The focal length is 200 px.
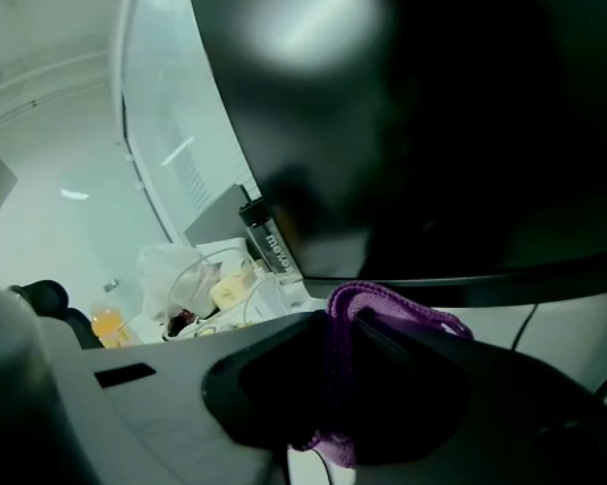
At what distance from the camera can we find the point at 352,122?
0.237 feet

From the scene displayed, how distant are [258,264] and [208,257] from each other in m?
0.151

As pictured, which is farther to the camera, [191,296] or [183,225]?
[183,225]

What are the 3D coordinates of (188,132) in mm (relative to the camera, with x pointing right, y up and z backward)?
(-362, 314, -525)

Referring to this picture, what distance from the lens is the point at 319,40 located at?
60mm

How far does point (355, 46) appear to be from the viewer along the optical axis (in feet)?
0.172

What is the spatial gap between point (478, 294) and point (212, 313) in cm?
55.9

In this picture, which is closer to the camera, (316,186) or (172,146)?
(316,186)

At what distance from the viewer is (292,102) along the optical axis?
8.6cm

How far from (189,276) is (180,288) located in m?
0.039

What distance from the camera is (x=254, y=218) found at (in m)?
0.368

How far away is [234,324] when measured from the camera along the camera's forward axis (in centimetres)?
34.2

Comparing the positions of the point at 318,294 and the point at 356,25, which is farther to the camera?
the point at 318,294

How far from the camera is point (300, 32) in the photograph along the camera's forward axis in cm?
6.2

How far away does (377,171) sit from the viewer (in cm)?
7.7

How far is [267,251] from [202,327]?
0.209 meters

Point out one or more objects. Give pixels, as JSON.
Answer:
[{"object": "purple cloth", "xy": [339, 333]}]

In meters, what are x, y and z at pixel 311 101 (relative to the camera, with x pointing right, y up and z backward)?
(0.001, 0.065, -0.079)
